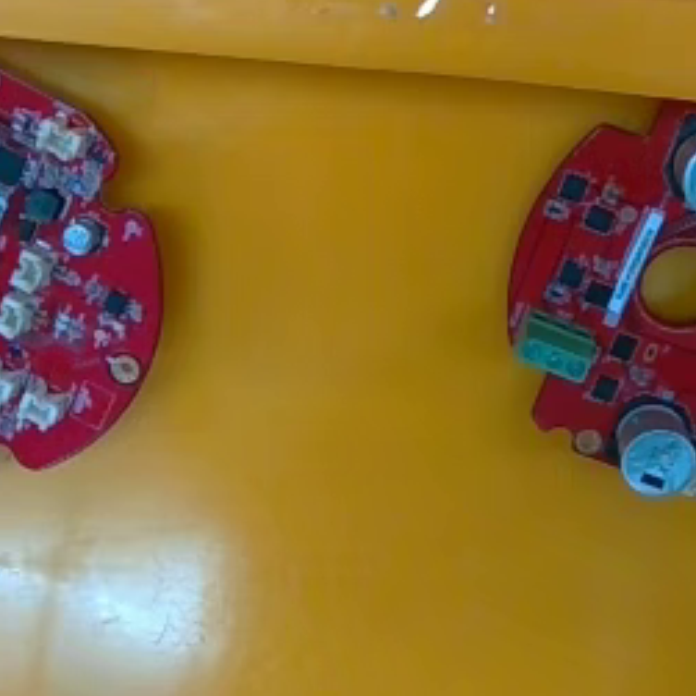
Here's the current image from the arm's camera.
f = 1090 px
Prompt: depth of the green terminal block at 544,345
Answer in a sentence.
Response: From the viewpoint of this photo, the green terminal block at 544,345 is 0.231 metres away.

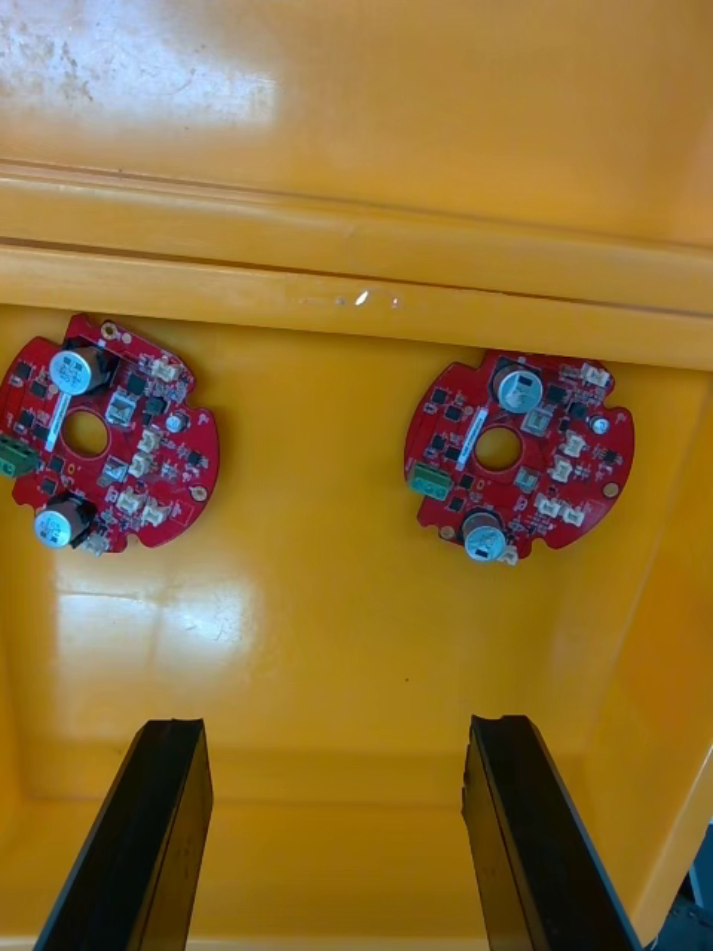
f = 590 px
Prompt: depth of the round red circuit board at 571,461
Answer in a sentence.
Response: From the viewpoint of this photo, the round red circuit board at 571,461 is 0.236 metres away.

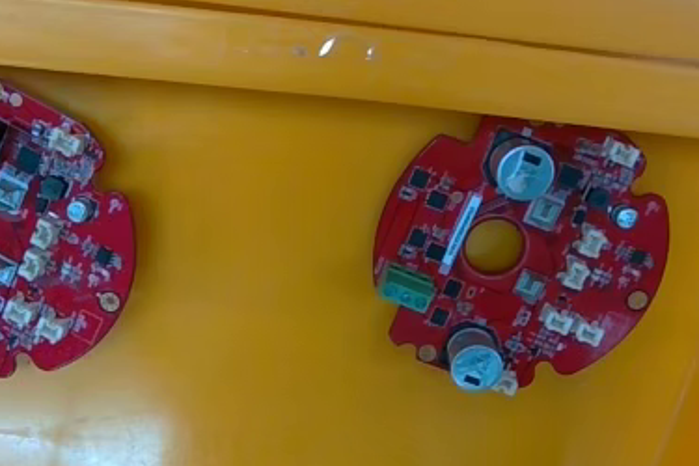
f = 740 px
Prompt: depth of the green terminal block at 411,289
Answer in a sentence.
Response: From the viewpoint of this photo, the green terminal block at 411,289 is 0.225 metres away.

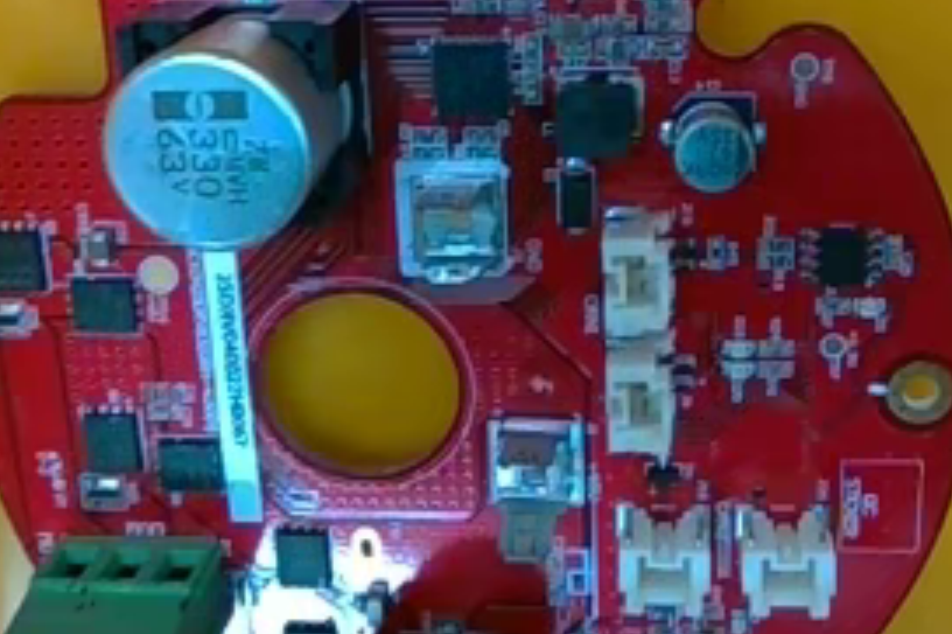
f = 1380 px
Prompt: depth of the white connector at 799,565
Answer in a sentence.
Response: From the viewpoint of this photo, the white connector at 799,565 is 0.123 metres away.

